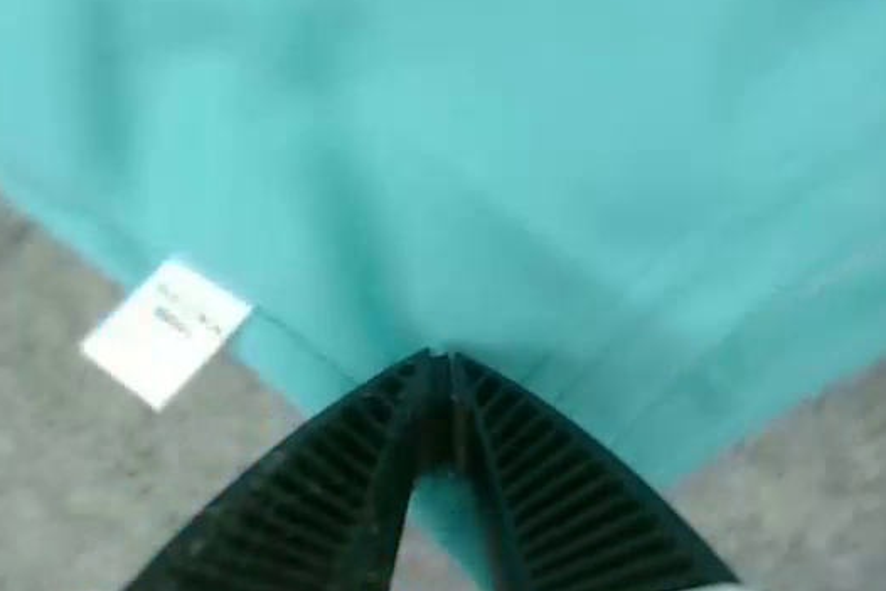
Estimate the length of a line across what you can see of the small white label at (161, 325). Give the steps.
Actual size ≈ 2.1 cm
Edge pixels: (129, 293), (203, 365)
Apparent size = sqrt((203 - 129)^2 + (365 - 293)^2) = 103 px
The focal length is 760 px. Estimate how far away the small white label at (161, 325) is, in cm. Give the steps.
Distance = focal length * actual size / apparent size = 760 * 2.1 / 103 = 15.5 cm
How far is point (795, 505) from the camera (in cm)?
16.6
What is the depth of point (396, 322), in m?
0.147
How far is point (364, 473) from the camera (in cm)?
10.3
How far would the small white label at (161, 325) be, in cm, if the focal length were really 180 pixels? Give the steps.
Distance = focal length * actual size / apparent size = 180 * 2.1 / 103 = 3.7 cm
